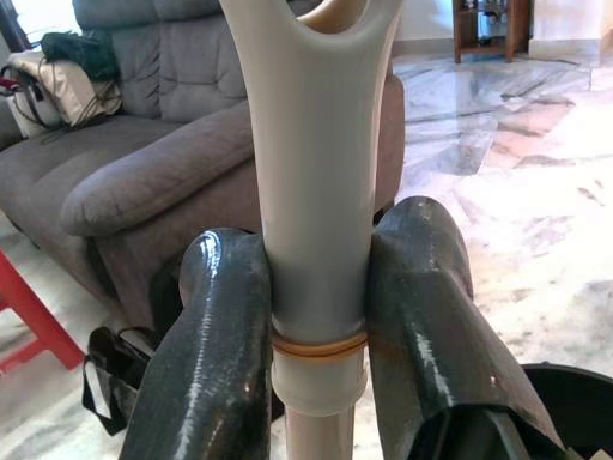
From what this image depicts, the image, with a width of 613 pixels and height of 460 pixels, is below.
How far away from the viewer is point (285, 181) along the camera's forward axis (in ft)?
0.252

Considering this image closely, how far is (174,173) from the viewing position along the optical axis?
0.868m

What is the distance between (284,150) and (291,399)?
0.195 ft

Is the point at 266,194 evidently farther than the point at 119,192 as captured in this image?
No

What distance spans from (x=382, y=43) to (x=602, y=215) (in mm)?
1480

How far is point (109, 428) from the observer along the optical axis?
95.7 cm

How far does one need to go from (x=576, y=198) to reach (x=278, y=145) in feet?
5.099

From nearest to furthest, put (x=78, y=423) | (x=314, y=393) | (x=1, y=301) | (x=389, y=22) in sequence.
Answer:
1. (x=389, y=22)
2. (x=314, y=393)
3. (x=78, y=423)
4. (x=1, y=301)

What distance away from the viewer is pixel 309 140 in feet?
0.245

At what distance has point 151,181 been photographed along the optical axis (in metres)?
0.849

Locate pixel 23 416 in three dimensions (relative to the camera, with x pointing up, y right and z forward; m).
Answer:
(-0.443, -0.674, 1.132)

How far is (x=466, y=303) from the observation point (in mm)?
81

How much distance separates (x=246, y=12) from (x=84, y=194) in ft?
2.911

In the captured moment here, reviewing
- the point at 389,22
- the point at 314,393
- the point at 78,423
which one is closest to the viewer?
the point at 389,22

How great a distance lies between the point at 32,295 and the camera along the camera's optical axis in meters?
1.160

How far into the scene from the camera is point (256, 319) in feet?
0.232

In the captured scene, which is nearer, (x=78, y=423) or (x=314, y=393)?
(x=314, y=393)

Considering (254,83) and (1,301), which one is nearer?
(254,83)

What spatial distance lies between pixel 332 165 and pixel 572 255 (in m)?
1.316

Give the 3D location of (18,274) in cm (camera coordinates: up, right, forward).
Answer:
(-10.7, -69.0, 113.5)

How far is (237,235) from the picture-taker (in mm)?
98

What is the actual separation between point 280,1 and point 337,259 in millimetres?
42

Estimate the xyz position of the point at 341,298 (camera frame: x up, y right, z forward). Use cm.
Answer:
(-1.2, 0.6, 8.9)
